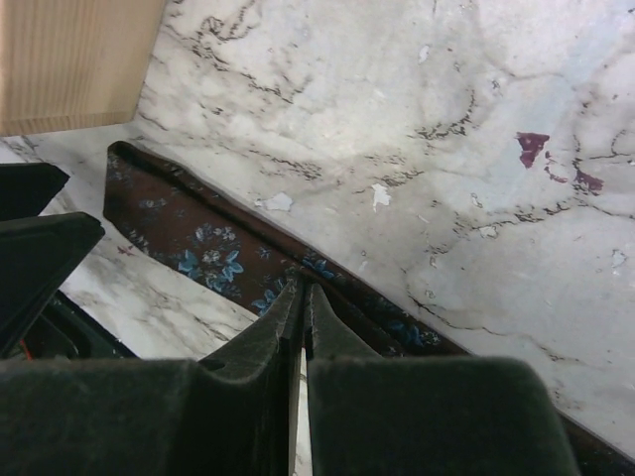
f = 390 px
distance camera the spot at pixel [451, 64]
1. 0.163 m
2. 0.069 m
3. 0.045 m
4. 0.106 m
4.

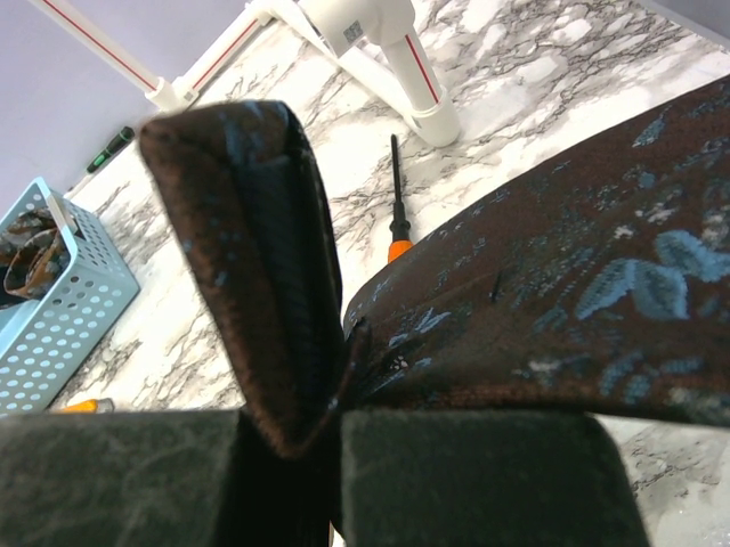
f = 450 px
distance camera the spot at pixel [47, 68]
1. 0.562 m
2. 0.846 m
1.

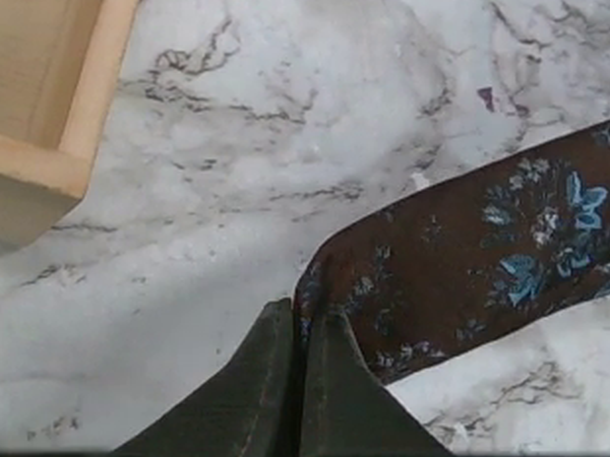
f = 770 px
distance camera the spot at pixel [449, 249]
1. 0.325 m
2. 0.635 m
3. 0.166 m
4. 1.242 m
3.

